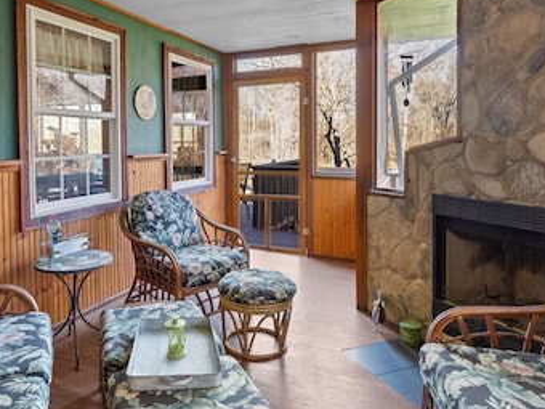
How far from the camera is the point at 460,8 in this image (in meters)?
2.76

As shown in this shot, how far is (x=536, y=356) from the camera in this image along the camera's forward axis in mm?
2063

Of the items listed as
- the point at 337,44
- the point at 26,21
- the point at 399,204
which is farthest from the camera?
the point at 337,44

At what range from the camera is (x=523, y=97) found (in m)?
2.49

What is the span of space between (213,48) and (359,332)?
3.68m

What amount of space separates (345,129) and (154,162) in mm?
2274

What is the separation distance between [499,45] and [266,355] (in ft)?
7.53

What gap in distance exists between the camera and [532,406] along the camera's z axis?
169 cm

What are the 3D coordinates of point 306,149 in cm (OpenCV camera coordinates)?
(38, -68, 534)

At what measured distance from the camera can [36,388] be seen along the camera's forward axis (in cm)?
159

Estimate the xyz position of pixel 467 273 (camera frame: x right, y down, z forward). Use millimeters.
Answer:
(1215, 415, 3070)

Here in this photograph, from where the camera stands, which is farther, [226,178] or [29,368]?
[226,178]

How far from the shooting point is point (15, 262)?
279 cm

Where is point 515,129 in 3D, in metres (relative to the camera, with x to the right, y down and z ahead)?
(1.30, -0.43, 2.54)

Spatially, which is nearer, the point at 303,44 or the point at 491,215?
the point at 491,215

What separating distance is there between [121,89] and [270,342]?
2.45 metres

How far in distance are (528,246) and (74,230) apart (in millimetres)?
2997

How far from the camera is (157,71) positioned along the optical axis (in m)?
4.24

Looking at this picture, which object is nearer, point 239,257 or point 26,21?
point 26,21

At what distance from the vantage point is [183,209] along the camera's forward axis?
3.70 meters

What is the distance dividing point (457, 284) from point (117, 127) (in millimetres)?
2887

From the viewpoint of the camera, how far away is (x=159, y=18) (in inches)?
153

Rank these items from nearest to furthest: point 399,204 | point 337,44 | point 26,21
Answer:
point 26,21, point 399,204, point 337,44
